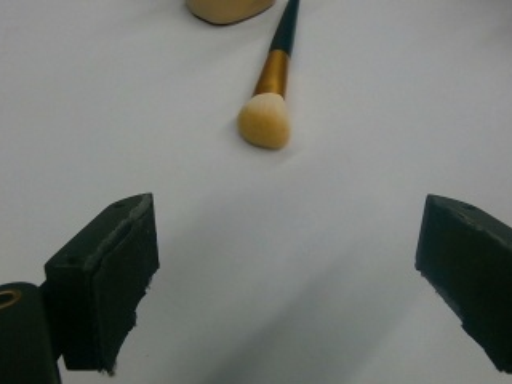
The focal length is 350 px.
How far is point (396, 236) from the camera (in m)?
0.183
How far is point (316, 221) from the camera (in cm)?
18.7
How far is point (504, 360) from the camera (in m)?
0.069
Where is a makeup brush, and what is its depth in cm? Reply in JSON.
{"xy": [263, 116], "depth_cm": 19.9}
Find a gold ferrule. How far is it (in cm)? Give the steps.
Location: (272, 80)
Endpoints: (261, 72), (286, 74)
Span in the image = √((286 − 261)² + (74 − 72)²) = 25 px
Real span ≈ 1.7 cm
Distance from the camera = focal length × real span ÷ span in the image = 350 × 1.7 ÷ 25 = 23.8 cm
